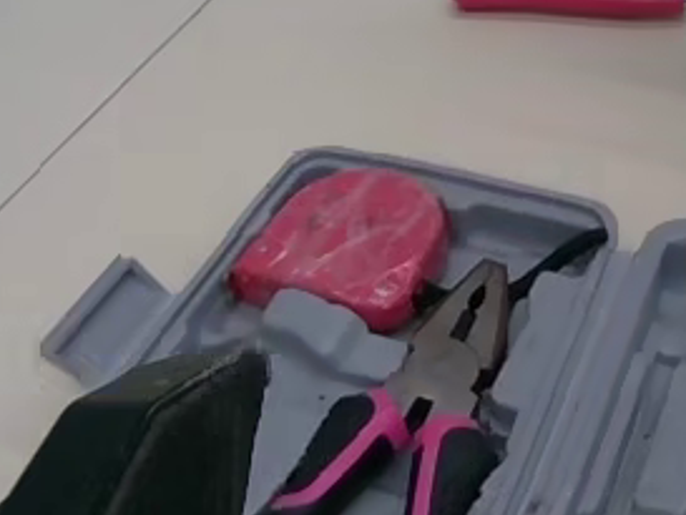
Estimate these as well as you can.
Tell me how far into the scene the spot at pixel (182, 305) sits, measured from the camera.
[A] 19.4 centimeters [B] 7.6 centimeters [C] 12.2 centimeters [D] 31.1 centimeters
D
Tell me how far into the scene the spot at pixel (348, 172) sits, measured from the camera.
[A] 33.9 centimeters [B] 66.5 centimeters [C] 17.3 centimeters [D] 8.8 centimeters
A
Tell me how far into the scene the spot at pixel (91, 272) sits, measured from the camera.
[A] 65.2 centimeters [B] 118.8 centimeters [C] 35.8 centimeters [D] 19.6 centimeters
C
